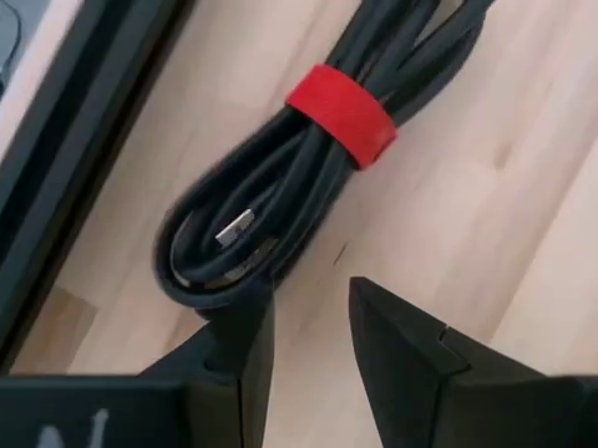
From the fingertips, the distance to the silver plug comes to 28 mm.
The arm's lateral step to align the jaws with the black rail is 64 mm left.
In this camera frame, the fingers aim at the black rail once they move up.
